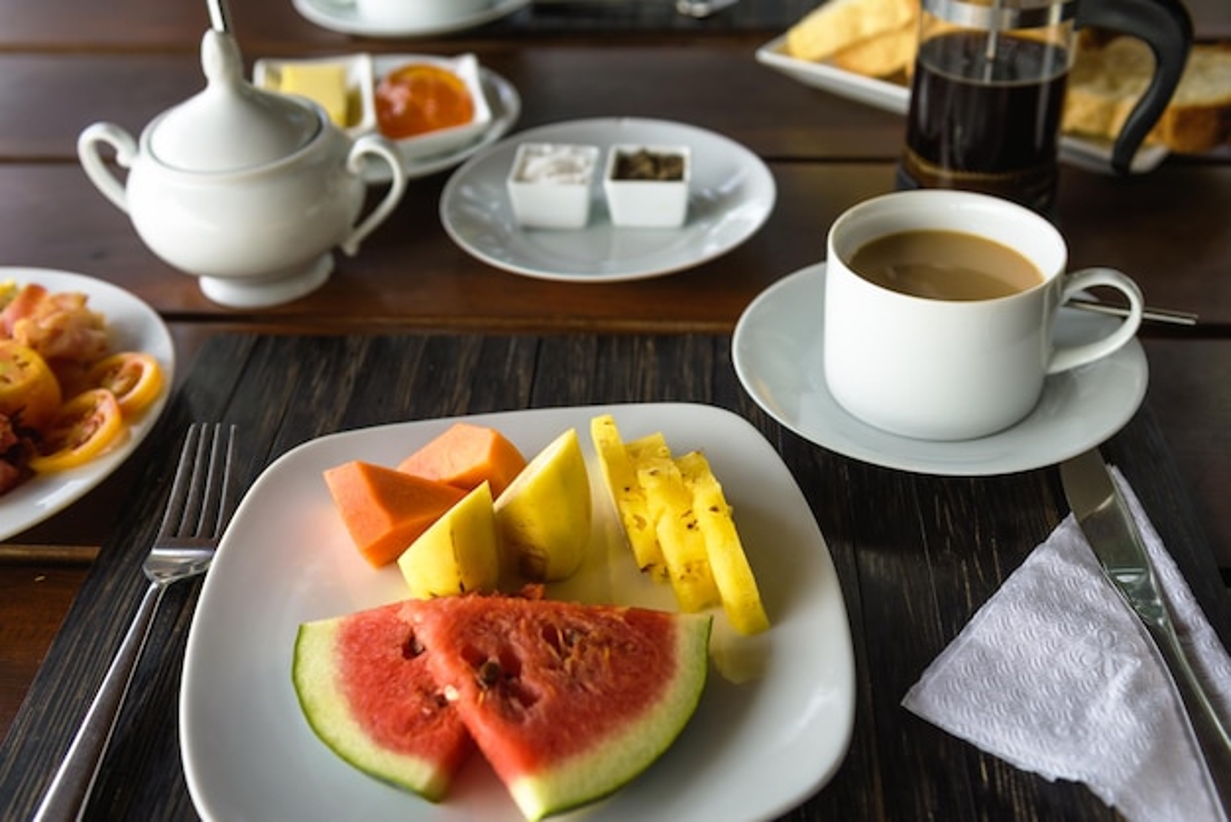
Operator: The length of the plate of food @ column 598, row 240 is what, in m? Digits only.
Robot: 0.152
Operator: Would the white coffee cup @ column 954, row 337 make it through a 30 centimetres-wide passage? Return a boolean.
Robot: true
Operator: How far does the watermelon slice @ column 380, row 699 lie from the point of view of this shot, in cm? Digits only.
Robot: 53.5
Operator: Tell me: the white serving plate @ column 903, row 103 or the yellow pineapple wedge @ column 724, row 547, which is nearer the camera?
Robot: yellow pineapple wedge
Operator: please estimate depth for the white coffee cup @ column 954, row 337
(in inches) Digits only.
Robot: 23.9
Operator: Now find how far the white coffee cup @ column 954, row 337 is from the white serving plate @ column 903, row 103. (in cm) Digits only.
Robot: 30.2
